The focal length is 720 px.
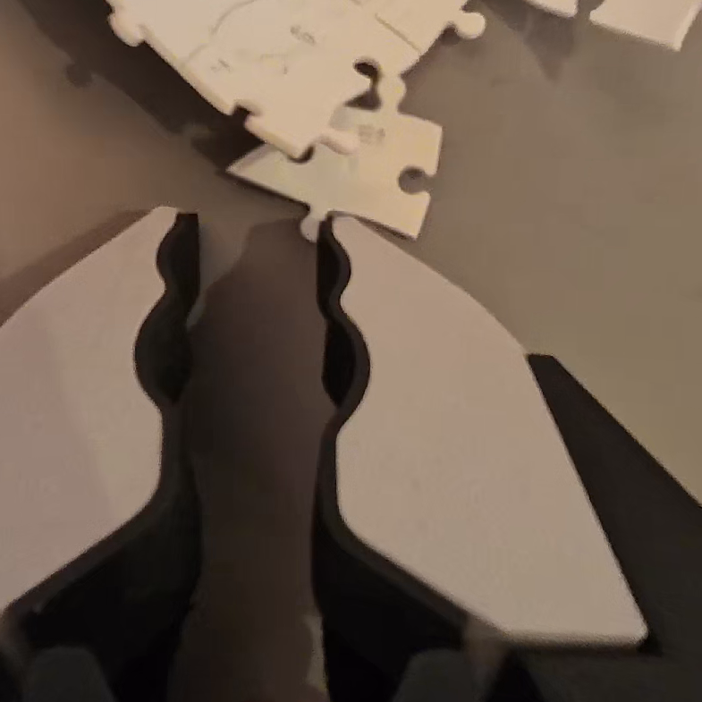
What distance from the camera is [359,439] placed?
83 millimetres

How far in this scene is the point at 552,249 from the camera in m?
0.158

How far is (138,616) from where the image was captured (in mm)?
72

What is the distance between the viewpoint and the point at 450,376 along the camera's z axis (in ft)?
0.305

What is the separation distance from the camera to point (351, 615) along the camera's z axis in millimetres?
77

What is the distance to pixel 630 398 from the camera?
16.0 centimetres
